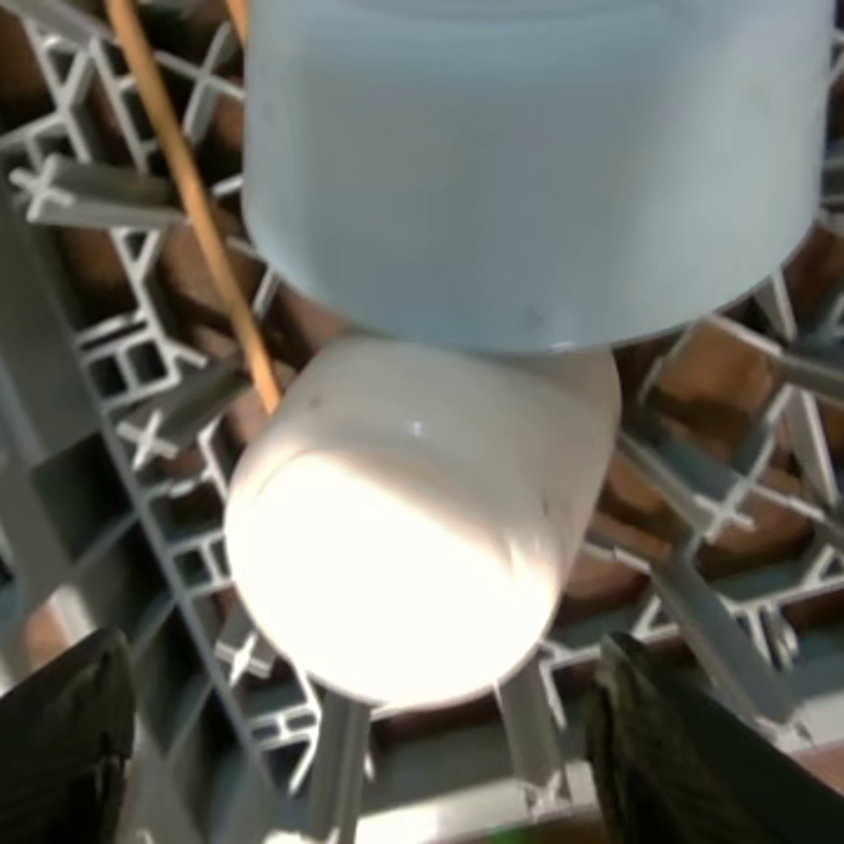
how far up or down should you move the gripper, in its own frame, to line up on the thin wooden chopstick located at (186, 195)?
Up 40 millimetres
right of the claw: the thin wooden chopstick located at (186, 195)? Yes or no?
No
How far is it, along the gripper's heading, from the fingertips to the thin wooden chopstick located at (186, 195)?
147 millimetres
